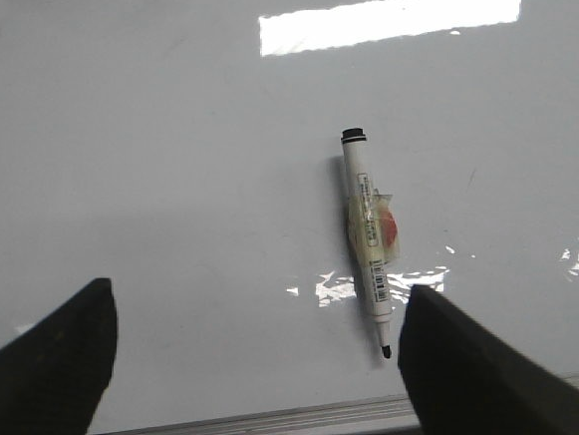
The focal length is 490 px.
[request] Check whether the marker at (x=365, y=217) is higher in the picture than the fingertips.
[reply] Yes.
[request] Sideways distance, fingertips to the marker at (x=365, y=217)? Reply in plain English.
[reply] I need to move sideways to line up with the marker at (x=365, y=217), and the move is 6.6 cm right.
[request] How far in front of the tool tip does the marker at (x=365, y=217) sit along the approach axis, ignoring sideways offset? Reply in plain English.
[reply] The axial distance from the jaws to the marker at (x=365, y=217) is 17.3 cm.
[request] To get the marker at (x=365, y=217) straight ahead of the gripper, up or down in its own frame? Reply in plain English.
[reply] In gripper coordinates, pointing straight at the marker at (x=365, y=217) requires the gripper to move down.
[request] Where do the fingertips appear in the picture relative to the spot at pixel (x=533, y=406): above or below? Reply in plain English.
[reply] In the picture, the fingertips are above the spot at pixel (x=533, y=406).
